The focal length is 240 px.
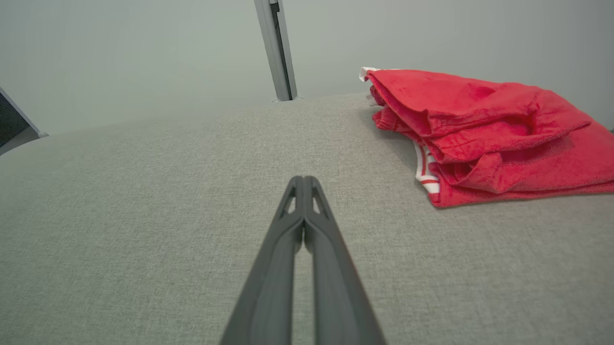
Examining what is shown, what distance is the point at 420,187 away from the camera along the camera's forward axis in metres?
0.216

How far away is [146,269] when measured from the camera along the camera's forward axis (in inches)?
7.55

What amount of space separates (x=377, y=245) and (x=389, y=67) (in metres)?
0.604

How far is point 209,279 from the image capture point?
7.04 inches

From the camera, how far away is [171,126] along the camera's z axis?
0.401m

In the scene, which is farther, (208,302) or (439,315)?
(208,302)

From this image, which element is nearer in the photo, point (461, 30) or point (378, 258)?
point (378, 258)

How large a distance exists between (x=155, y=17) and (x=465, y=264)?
82.1 centimetres

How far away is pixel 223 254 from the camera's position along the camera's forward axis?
0.191 metres

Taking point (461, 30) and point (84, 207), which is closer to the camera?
point (84, 207)

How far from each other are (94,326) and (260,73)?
0.654 m

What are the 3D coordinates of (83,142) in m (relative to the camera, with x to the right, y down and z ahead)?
(-0.402, -0.047, 0.417)

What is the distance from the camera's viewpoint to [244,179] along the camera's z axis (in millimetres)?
254

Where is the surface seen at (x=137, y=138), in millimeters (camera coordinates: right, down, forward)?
(-273, -48, 381)

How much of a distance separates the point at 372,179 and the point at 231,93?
2.057 feet

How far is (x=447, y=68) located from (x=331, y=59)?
1.043 feet

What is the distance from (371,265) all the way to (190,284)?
0.138 m

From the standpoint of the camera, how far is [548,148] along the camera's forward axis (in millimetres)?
190

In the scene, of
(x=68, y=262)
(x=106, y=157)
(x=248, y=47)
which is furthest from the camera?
(x=248, y=47)

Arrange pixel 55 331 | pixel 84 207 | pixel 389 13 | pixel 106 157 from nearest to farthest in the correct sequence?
pixel 55 331 < pixel 84 207 < pixel 106 157 < pixel 389 13

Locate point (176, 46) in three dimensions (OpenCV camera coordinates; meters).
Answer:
(-0.359, -0.340, 0.652)

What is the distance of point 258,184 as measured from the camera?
0.247 meters

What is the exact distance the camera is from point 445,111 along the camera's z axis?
0.202 m
